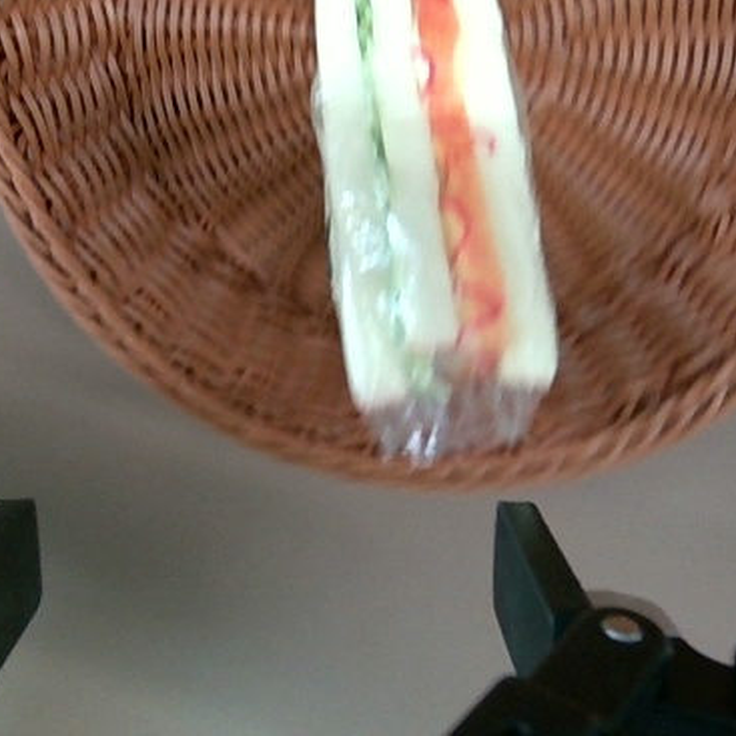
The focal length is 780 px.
Prompt: How far in front of the tool tip does the basket at (127, 135) sit along the gripper's axis, ignoring sideways offset? Roughly is fine.
Response: 5 inches.

Prompt: If I'm the end effector, what's the offset to the sandwich at (430, 175) from my fingertips? Roughly is fine.
Response: 1 inch to the right / 3 inches up / 2 inches forward.

Prompt: In the camera on the hand, the basket at (127, 135) is how much up or down from the gripper center line? Roughly is fine.
Response: 3 inches up.

Prompt: If the gripper were to line up with the basket at (127, 135), would it shift left or right?
Response: Left.

